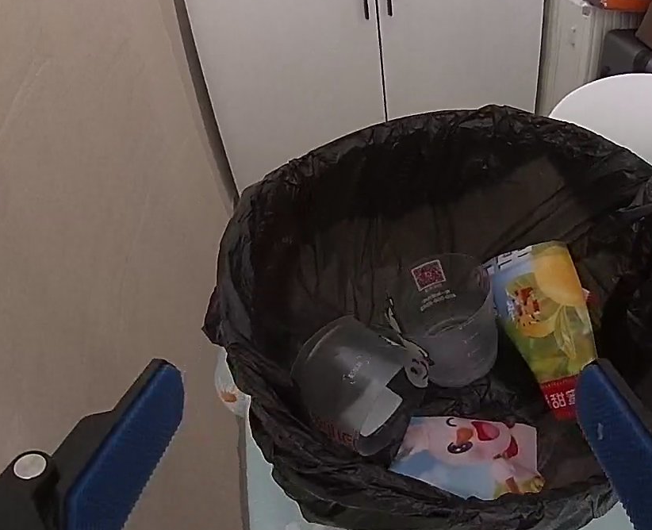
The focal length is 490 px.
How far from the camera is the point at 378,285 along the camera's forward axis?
0.343 m

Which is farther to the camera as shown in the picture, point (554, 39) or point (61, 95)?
point (554, 39)

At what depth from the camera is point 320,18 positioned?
3.825ft

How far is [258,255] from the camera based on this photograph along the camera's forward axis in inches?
9.74

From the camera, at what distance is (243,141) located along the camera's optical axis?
1420 mm

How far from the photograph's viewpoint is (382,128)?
0.287 meters

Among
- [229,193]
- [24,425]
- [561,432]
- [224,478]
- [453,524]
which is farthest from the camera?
[229,193]

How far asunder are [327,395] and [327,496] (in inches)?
4.99

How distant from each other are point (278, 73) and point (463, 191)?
42.84 inches

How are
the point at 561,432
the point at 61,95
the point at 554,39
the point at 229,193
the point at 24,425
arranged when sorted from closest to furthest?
the point at 561,432, the point at 24,425, the point at 61,95, the point at 554,39, the point at 229,193

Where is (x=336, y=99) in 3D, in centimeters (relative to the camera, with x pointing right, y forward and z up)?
(2.6, 135.1, 47.3)

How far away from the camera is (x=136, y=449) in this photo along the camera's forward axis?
90mm

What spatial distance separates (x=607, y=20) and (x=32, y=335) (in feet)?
4.444

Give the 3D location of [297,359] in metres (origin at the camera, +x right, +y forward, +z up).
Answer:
(-0.018, 0.294, -0.058)

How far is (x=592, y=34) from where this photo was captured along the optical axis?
1.037 m

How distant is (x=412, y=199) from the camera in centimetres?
32.2

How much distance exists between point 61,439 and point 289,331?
274 mm

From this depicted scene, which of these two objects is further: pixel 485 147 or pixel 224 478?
pixel 224 478

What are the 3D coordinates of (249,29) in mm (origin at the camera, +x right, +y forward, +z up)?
(-213, 1171, 610)

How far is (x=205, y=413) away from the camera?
0.819 metres

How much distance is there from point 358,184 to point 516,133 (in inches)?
4.11

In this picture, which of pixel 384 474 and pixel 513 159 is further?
pixel 513 159
